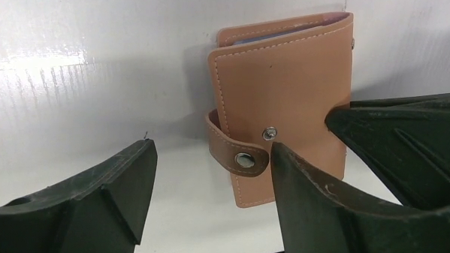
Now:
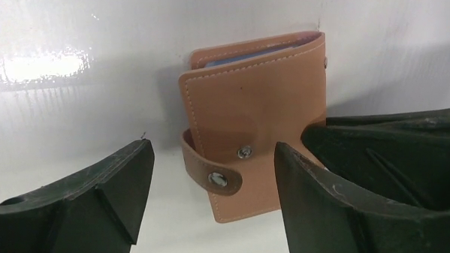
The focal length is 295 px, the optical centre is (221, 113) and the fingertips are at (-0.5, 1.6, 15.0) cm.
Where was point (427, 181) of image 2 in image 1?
out of view
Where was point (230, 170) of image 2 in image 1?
[257, 149]
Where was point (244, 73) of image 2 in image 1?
[274, 51]
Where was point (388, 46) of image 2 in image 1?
[412, 30]
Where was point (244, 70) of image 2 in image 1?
[274, 48]
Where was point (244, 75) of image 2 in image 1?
[274, 53]
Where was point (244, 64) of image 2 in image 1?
[274, 42]
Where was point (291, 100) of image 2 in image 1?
[319, 80]
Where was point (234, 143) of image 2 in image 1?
[260, 123]
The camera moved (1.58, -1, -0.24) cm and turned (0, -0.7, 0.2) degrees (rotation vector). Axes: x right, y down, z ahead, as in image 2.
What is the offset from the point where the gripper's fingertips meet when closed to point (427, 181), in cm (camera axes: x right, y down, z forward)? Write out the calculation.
Match in image 1: out of view, so can't triangulate
Depth by eye ≈ 13.0 cm
Right of the camera = (x - centre x) × depth / focal length = (427 - 221) × 13.0 / 295 = 9.1 cm
Down from the camera = (y - centre y) × depth / focal length = (181 - 113) × 13.0 / 295 = 3.0 cm
Offset = (right, down, depth) - fingertips = (9.1, 3.0, 13.0) - (-0.5, 1.6, 15.0) = (9.6, 1.4, -2.0) cm
Between the fingers? no
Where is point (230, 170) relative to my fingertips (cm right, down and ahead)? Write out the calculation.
Match in image 1: (257, 149)
Lens distortion: small
With the camera's turn undone = (257, 149) rotated by (0, 0.7, -0.2) degrees = (261, 149)
Shift in x = 261 - 230 = 31 px
Pixels from centre = 261 - 221 = 40 px
Depth = (focal length × move right - pixels from centre × move ahead) / shift = (295 × 1.58 - 40 × (-0.24)) / 31 = (466.1 - (-9.6)) / 31 = 475.7 / 31 = 15.3 cm
Right of the camera = (x - centre x) × depth / focal length = (230 - 221) × 15.3 / 295 = 0.5 cm
Down from the camera = (y - centre y) × depth / focal length = (170 - 113) × 15.3 / 295 = 3.0 cm
Offset = (right, down, depth) - fingertips = (0.5, 3.0, 15.3) - (-0.5, 1.6, 15.0) = (1.0, 1.4, 0.3) cm
Between the fingers? maybe
